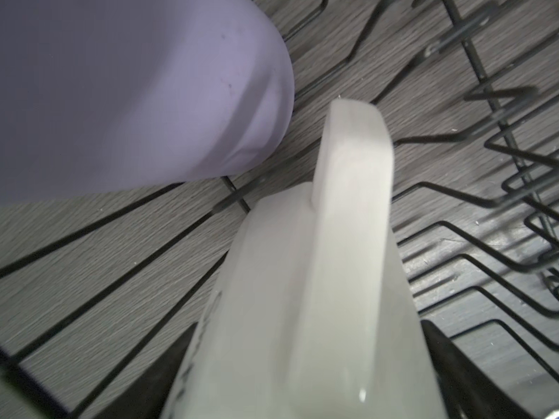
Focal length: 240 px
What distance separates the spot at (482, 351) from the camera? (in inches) 6 in.
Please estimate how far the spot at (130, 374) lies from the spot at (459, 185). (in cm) 18 cm.
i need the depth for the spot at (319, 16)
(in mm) 127 mm.
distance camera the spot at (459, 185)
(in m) 0.14 m.
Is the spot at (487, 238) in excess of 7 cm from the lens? Yes.
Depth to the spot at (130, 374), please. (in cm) 8 cm.
